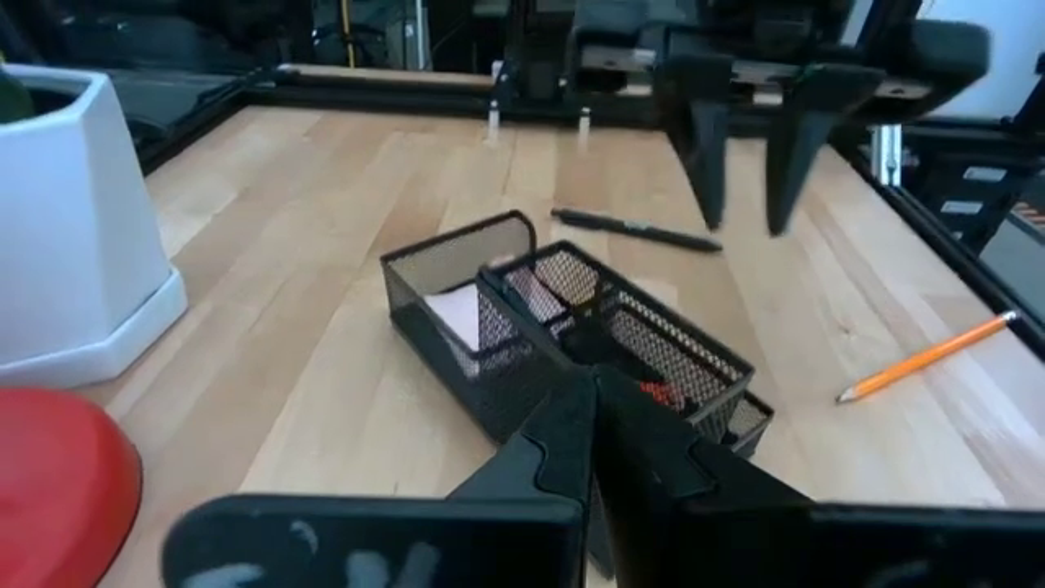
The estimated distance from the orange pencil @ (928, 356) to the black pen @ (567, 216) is 27.9 cm.
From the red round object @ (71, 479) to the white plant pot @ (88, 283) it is 10.5 cm.
